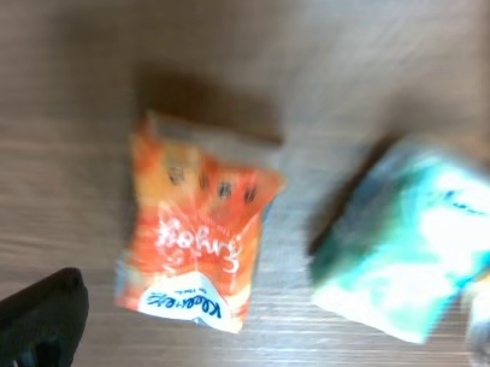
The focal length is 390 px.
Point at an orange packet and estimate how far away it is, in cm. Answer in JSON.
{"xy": [204, 196], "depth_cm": 12.4}
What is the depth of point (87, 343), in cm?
19.6
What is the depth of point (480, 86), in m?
0.136
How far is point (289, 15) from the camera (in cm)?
12.5
